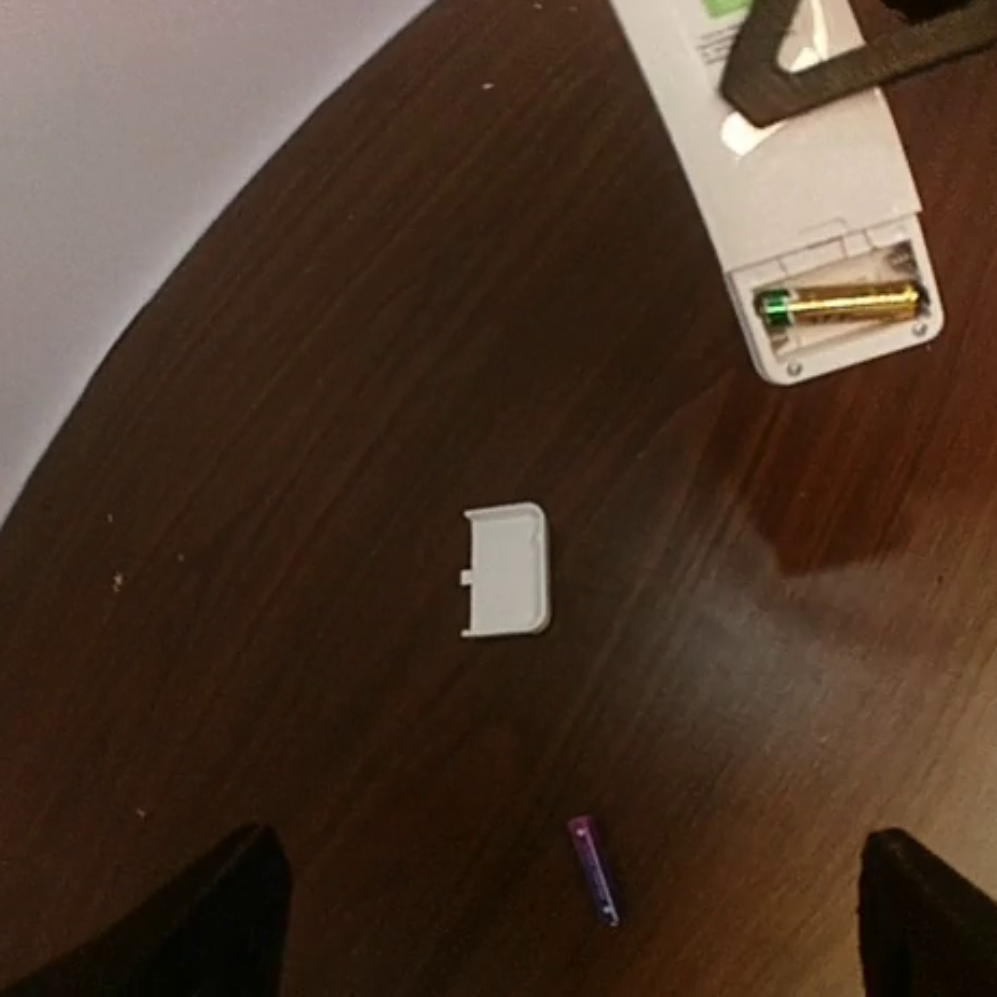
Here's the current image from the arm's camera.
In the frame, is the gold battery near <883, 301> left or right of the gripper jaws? right
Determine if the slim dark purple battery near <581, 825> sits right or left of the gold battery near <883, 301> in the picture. left
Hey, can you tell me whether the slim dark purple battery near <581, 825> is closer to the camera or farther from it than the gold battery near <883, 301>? farther
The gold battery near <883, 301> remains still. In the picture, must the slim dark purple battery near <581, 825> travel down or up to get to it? up
